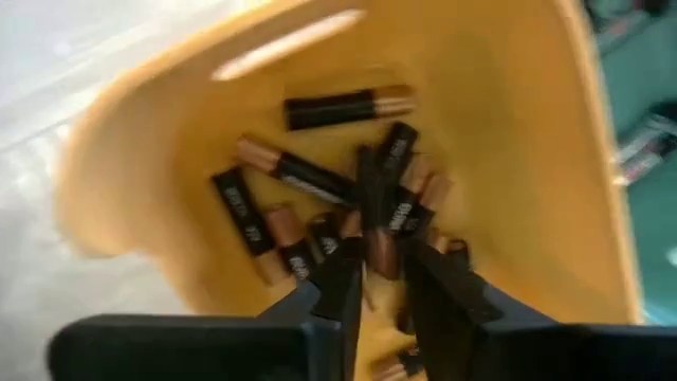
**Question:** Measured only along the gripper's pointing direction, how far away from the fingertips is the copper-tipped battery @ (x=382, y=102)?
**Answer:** 1.9 centimeters.

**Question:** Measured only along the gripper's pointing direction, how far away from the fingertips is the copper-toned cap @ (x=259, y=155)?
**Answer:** 0.9 centimeters.

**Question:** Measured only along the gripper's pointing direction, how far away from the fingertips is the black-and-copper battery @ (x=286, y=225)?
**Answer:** 0.7 centimeters.

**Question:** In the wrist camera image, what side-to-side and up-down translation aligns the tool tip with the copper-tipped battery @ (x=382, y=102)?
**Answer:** 0.3 centimeters right, 4.5 centimeters up.

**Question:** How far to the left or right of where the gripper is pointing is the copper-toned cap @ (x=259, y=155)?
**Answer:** 3.6 centimeters left.

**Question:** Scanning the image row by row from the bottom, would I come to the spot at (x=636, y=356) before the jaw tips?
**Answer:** Yes.

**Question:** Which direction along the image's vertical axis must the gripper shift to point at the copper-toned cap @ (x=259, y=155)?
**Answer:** Up.

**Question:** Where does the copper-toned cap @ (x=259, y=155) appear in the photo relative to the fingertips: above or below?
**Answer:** Above.

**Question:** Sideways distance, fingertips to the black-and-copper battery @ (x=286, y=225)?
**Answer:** 2.8 centimeters left.

